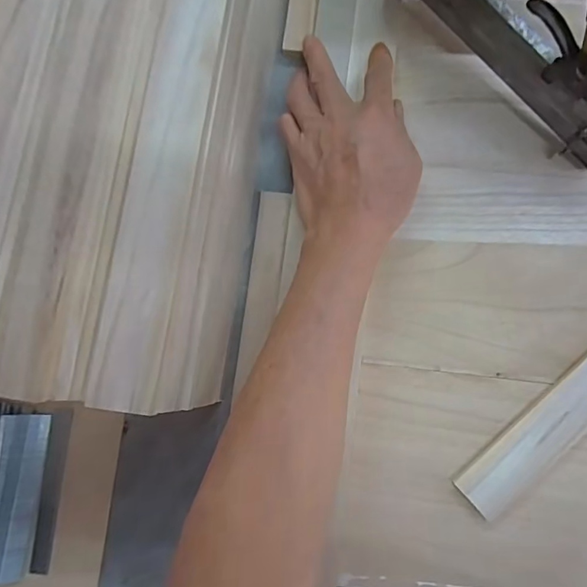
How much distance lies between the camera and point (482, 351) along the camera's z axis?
30.2cm

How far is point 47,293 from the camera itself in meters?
0.240

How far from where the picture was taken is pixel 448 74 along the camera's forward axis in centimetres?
33.5

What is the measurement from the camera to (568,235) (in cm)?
30.4

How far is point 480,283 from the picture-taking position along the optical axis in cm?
30.6

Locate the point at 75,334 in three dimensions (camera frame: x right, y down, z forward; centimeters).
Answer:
(-10.8, 2.2, 24.7)

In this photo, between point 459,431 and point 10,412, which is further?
point 10,412

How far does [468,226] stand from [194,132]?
0.191 m

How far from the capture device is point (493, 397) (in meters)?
0.295

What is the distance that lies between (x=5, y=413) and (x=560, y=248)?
0.418m

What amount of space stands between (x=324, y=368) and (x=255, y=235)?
13.9cm

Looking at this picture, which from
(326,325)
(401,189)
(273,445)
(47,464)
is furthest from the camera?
(47,464)

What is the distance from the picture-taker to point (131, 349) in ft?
0.830

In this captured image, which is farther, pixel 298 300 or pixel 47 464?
pixel 47 464

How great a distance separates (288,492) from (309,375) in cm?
6.0

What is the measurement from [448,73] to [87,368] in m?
0.316

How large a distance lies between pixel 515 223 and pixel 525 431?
0.487ft

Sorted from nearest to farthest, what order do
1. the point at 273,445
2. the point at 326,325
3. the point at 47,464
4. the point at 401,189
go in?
1. the point at 273,445
2. the point at 326,325
3. the point at 401,189
4. the point at 47,464

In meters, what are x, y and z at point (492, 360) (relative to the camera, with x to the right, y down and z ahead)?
(0.143, 0.048, 0.300)

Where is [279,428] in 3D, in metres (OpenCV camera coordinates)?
(-0.005, 0.070, 0.233)

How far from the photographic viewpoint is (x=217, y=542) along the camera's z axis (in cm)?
20.9

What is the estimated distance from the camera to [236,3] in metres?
0.289

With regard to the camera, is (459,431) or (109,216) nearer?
(109,216)
